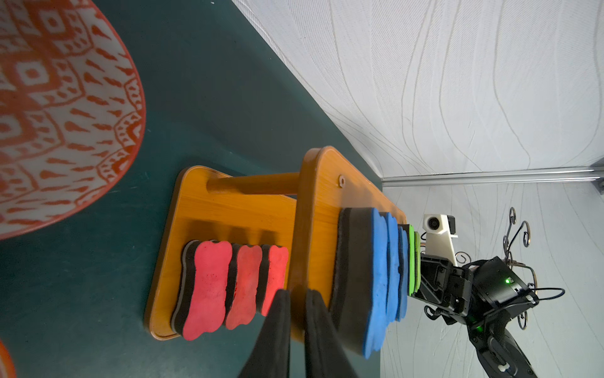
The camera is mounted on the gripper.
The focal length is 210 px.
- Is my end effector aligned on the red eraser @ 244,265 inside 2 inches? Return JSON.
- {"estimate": false}
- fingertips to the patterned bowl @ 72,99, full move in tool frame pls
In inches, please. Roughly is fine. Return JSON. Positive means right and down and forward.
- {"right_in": -5, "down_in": -3, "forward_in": 3}
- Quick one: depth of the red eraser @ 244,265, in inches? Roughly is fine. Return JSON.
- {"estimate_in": 8}
